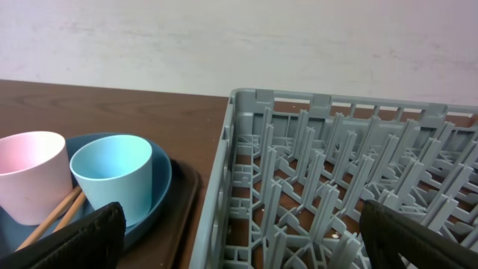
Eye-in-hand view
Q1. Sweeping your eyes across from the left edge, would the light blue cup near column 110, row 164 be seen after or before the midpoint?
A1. before

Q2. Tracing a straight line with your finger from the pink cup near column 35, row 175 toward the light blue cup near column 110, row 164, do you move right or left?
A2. right

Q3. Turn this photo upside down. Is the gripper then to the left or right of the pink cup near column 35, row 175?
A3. left

